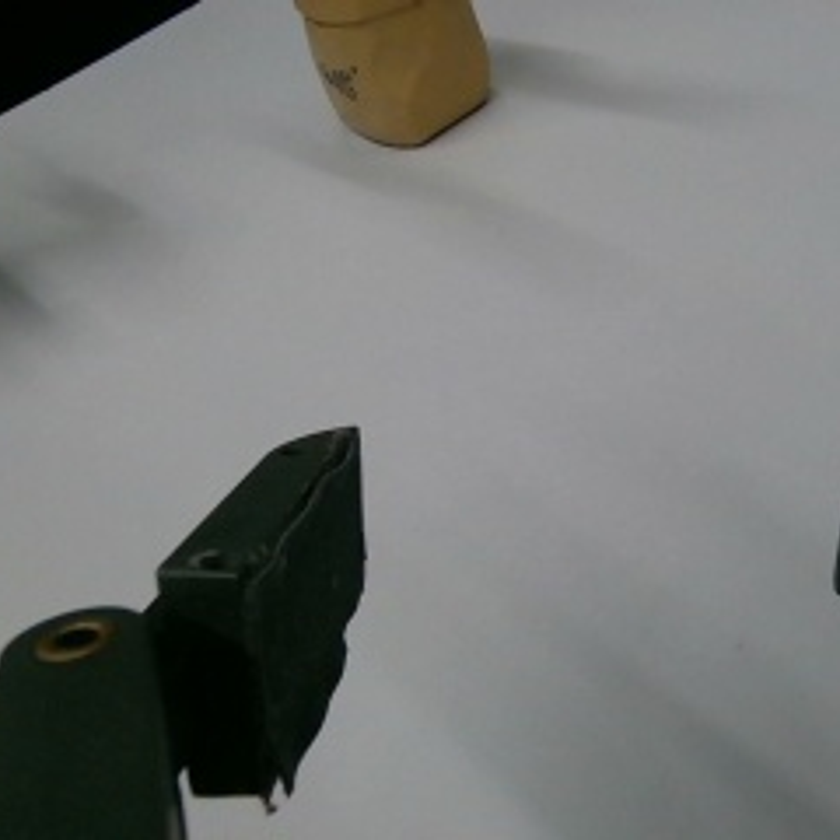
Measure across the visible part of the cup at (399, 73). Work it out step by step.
Real size ~ 7.6 cm
Edges: (320, 73), (488, 73)
Size in the image = 488 - 320 = 168 px
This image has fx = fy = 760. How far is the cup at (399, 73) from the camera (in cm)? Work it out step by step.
Depth = focal length * real size / size in the image = 760 * 7.6 / 168 = 34.4 cm
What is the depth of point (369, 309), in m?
0.280
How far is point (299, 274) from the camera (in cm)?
30.6
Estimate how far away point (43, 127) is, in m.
0.493
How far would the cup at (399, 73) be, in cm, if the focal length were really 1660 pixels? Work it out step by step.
Depth = focal length * real size / size in the image = 1660 * 7.6 / 168 = 75.1 cm
